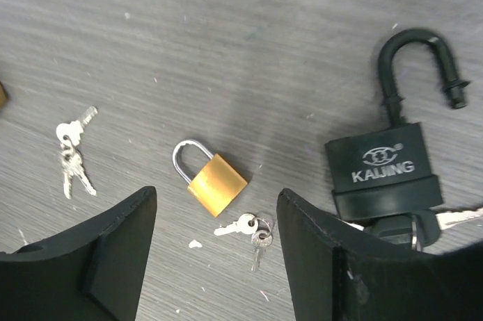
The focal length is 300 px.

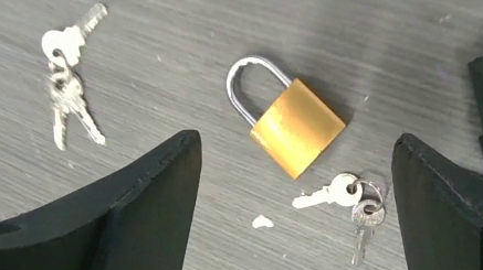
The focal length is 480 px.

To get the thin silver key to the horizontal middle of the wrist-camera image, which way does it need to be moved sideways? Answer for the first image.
right
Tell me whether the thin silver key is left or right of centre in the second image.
left
